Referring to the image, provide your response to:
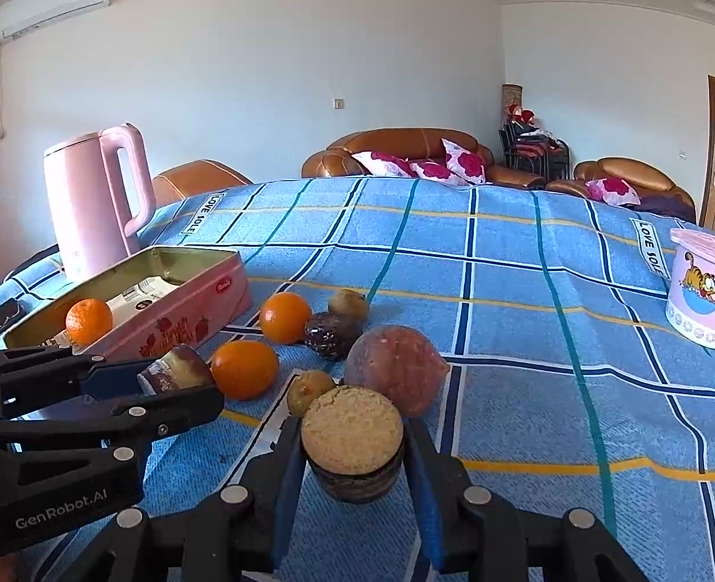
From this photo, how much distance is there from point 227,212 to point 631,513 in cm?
53.7

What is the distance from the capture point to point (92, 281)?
0.276 metres

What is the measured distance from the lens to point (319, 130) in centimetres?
259.0

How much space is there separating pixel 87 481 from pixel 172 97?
2498mm

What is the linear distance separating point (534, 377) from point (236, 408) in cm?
17.2

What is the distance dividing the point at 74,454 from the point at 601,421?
0.735 ft

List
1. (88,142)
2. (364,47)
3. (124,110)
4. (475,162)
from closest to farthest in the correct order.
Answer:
(88,142) < (124,110) < (364,47) < (475,162)

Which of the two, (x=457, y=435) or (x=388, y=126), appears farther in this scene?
(x=388, y=126)

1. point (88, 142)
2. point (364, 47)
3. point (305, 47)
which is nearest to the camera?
point (88, 142)

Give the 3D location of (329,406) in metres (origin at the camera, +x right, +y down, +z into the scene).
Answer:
(-0.009, 0.037, 0.109)

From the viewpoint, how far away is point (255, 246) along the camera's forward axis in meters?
0.407

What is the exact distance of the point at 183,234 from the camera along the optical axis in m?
0.476

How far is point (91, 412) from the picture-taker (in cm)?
15.5

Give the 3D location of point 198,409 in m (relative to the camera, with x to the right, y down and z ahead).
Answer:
(-0.069, 0.050, 0.137)

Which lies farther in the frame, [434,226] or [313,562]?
[434,226]

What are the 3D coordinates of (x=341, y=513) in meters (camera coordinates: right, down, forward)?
(-0.006, 0.089, 0.123)

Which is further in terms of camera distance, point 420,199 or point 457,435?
point 420,199

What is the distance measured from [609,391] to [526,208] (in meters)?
0.271

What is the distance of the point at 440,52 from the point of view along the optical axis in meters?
2.971

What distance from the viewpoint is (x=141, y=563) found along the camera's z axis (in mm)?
45

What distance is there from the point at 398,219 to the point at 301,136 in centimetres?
243.1

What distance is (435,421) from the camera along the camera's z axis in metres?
0.166

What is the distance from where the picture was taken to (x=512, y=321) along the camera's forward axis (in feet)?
0.789
